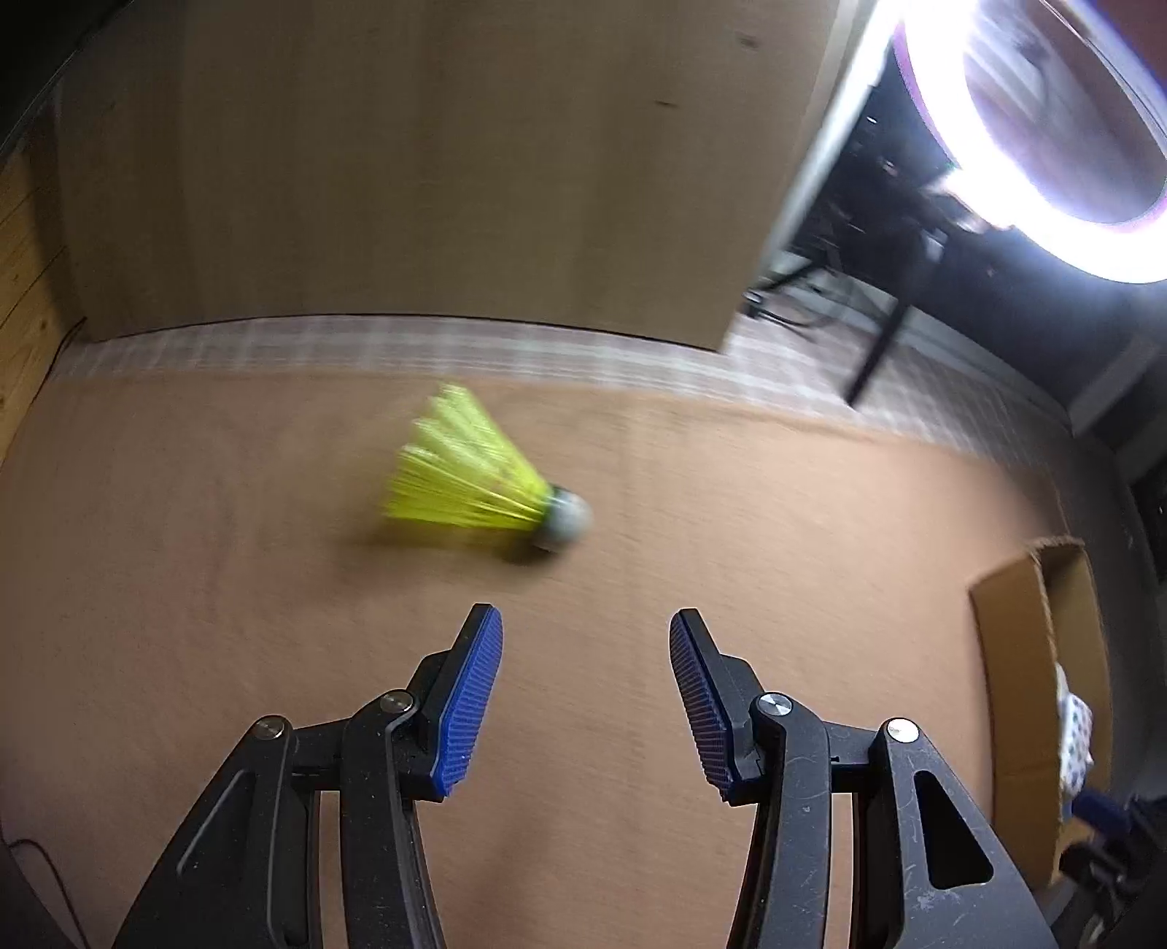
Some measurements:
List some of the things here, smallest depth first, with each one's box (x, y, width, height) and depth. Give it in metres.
1. yellow shuttlecock: [384, 385, 206, 165]; 0.160 m
2. black tripod: [744, 226, 203, 181]; 0.230 m

